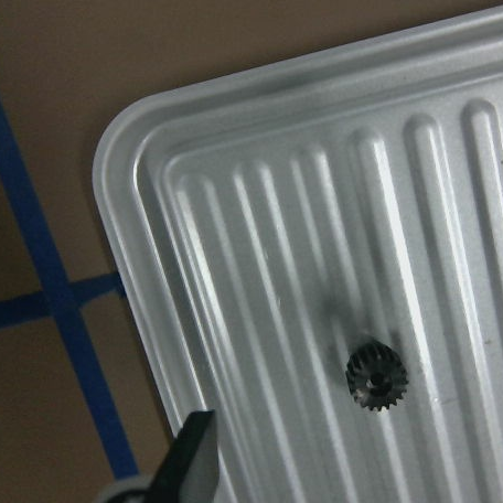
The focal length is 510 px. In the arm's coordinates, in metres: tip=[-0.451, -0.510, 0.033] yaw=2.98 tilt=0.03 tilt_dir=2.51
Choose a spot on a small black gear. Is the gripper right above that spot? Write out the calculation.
Small black gear: at (376, 373)
Spot straight below the gripper: (355, 395)
Error right in the picture ≈ 0.008 m
Error up in the picture ≈ 0.006 m
Picture right, in the arm's axes = (cos(yaw), sin(yaw)) = (cos(2.98), sin(2.98)) = (-0.987, 0.161)
Picture up, in the arm's axes = (-sin(yaw), cos(yaw)) = (-0.161, -0.987)
Move = error right × picture right + error up × picture up = 0.008 × (-0.987, 0.161) + 0.006 × (-0.161, -0.987) = (-0.009, -0.005) m
Target = tip + move = (-0.451, -0.510) + (-0.009, -0.005) = (-0.460, -0.515) m
Length of the move = √((-0.009)² + (-0.005)²) = 0.010 m
Lined up (within 0.02 m)? 0.010 < 0.02, so yes
